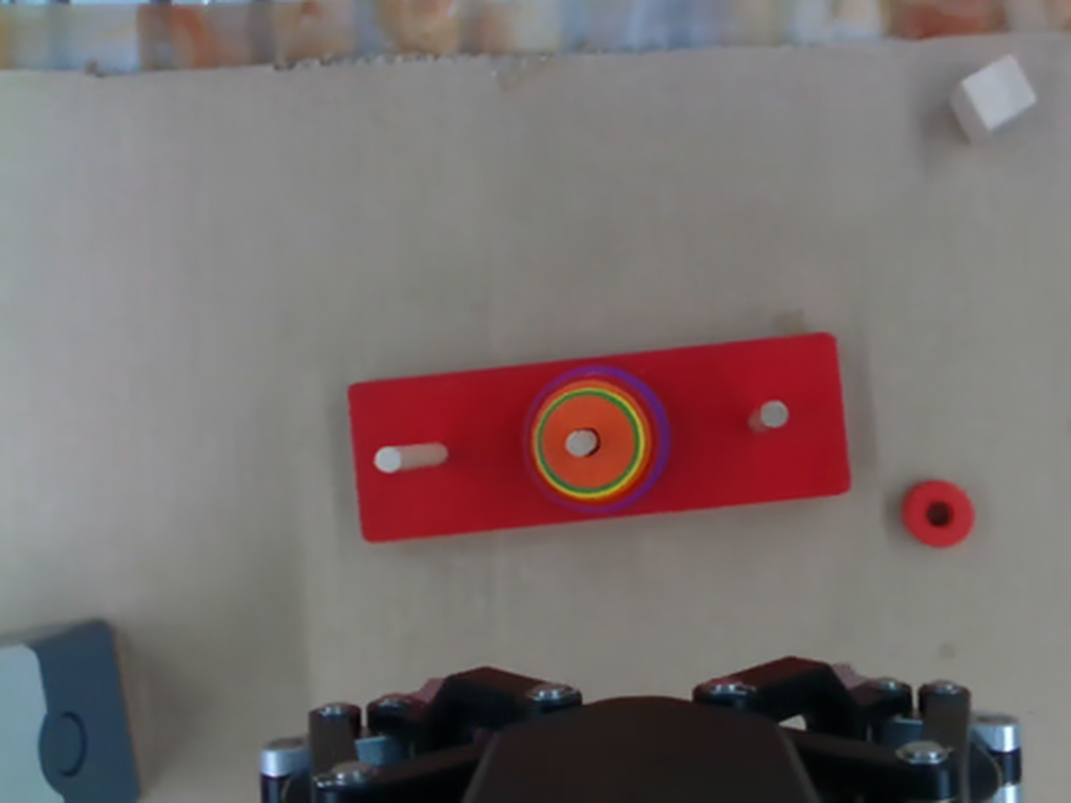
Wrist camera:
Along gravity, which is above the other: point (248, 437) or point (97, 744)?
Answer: Point (97, 744).
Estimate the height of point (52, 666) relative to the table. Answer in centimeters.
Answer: 3.9 cm.
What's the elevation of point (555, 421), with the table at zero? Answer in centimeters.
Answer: 5.5 cm.
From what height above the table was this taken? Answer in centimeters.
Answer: 38.1 cm.
